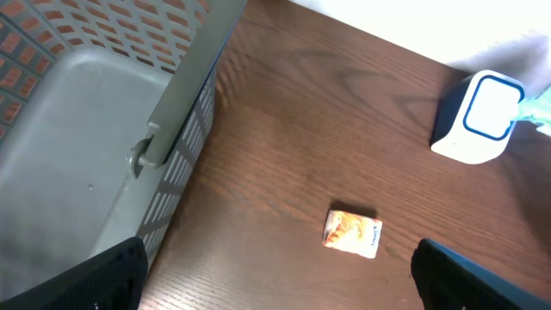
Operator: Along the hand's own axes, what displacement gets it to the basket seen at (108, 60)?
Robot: 25.0 cm to the left / 1.8 cm up / 35.6 cm forward
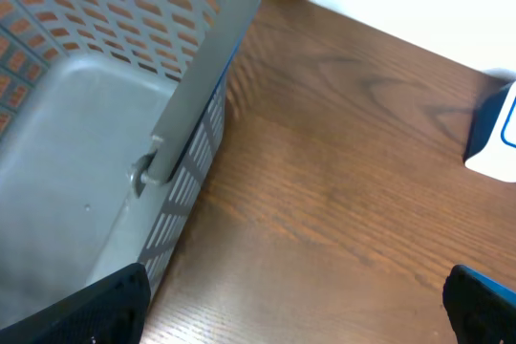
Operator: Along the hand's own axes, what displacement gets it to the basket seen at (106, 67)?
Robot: 25.1 cm to the left / 1.8 cm up / 35.7 cm forward
